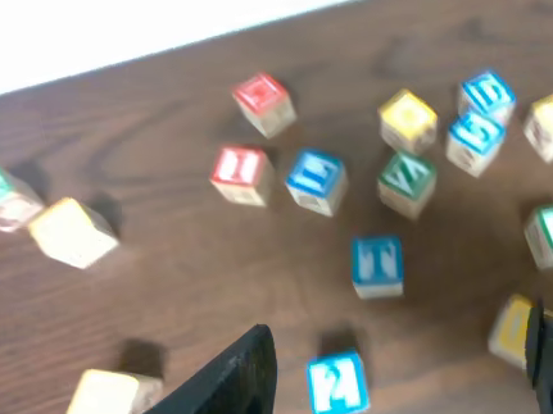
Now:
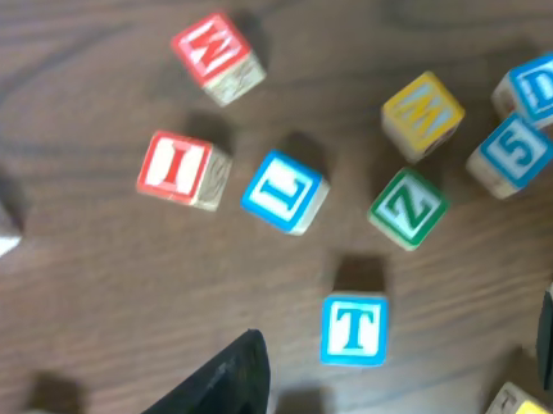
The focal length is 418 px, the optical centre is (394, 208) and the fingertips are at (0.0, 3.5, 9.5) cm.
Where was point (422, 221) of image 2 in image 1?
[418, 183]
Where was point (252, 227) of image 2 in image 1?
[292, 216]
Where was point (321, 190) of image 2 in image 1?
[343, 178]
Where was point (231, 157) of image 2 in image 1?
[275, 168]
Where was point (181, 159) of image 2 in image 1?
[243, 162]
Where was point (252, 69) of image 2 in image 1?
[288, 110]
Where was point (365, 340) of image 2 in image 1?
[387, 268]
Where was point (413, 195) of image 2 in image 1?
[409, 166]
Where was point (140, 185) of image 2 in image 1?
[214, 180]
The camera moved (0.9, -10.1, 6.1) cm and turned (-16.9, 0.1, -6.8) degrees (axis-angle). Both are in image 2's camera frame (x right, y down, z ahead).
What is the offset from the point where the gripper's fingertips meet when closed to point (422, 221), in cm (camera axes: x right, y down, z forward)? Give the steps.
In image 1: (418, 183)
Lens distortion: small
With the camera's turn undone = (418, 183) rotated by (16.9, -0.1, 6.8) degrees = (429, 57)
Parallax in y = 57 - 221 = -164 px
Pixels from centre = 57 - 208 = -151 px
Depth = (focal length * move down - pixels from centre * move ahead) / parallax = (418 * (-10.1) - (-151) * 6.1) / (-164) = (-4221.8 - (-921.1)) / (-164) = -3300.7 / (-164) = 20.1 cm
Right of the camera = (x - centre x) * depth / focal length = (422 - 394) * 20.1 / 418 = 1.3 cm
Down from the camera = (y - centre y) * depth / focal length = (221 - 208) * 20.1 / 418 = 0.6 cm
Offset = (right, down, depth) - fingertips = (1.3, 0.6, 20.1) - (0.0, 3.5, 9.5) = (1.3, -2.9, 10.6) cm
Between the fingers? no
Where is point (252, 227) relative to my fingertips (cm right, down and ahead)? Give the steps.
In image 1: (292, 216)
Lens distortion: small
With the camera's turn undone = (292, 216) rotated by (16.9, -0.1, 6.8) degrees = (294, 77)
Parallax in y = 77 - 227 = -150 px
Pixels from centre = 77 - 208 = -131 px
Depth = (focal length * move down - pixels from centre * move ahead) / parallax = (418 * (-10.1) - (-131) * 6.1) / (-150) = (-4221.8 - (-799.1)) / (-150) = -3422.7 / (-150) = 22.8 cm
Right of the camera = (x - centre x) * depth / focal length = (252 - 394) * 22.8 / 418 = -7.7 cm
Down from the camera = (y - centre y) * depth / focal length = (227 - 208) * 22.8 / 418 = 1.0 cm
Offset = (right, down, depth) - fingertips = (-7.7, 1.0, 22.8) - (0.0, 3.5, 9.5) = (-7.7, -2.5, 13.3) cm
Between the fingers? no
